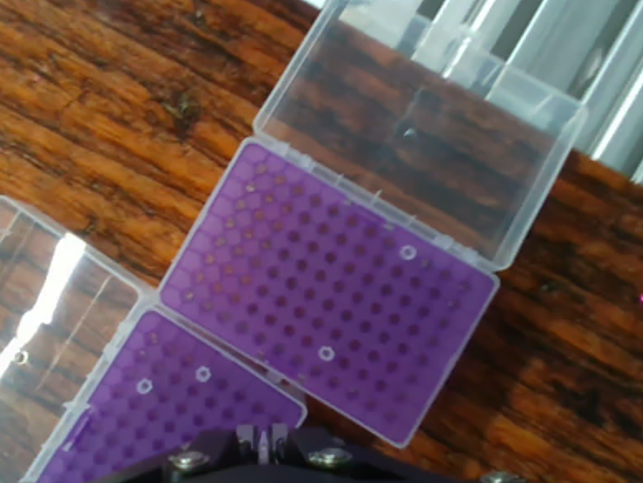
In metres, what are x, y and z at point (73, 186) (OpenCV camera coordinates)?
(-0.120, -0.027, 0.356)

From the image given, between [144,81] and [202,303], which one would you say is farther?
[144,81]

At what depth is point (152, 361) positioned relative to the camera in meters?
0.311

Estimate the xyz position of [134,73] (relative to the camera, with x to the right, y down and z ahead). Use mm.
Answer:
(-90, -81, 357)

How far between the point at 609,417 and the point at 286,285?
0.167 m

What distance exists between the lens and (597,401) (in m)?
0.358

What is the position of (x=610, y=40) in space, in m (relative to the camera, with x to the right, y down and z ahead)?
(0.136, -0.095, 0.363)

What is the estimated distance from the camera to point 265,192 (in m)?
0.314

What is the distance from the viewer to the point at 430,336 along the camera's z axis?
312 millimetres

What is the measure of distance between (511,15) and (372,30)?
0.066 metres

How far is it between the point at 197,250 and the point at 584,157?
187mm

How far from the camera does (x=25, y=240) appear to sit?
35.2 centimetres

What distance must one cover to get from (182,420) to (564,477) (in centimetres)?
18.0

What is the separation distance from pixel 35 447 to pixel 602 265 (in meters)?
0.281

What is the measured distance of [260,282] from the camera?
1.026 feet

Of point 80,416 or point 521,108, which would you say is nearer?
point 80,416

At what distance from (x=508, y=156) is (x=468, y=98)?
0.108ft

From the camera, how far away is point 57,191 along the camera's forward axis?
35.6cm

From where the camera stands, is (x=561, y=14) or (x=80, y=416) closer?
(x=80, y=416)

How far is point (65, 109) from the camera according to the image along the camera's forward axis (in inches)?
14.01

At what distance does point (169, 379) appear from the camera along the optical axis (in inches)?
12.26
